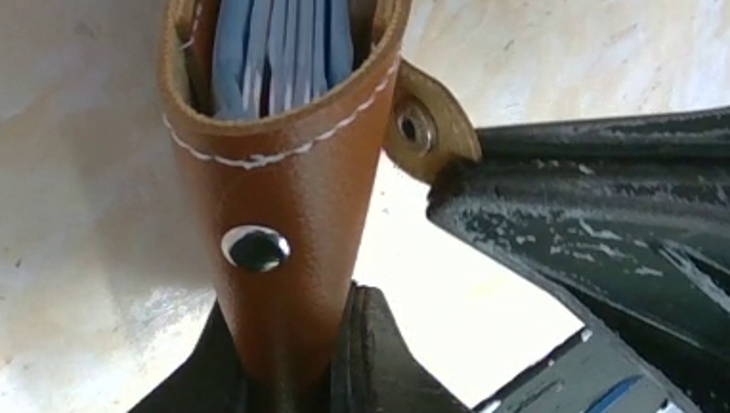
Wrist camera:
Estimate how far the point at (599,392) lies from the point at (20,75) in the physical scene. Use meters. 0.323 m
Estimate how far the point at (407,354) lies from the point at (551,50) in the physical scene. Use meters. 0.138 m
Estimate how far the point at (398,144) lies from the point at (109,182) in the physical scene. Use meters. 0.053 m
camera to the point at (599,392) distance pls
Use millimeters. 385 mm
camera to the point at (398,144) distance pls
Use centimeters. 14.2 cm
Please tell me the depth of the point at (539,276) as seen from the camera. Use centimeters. 14.8 cm
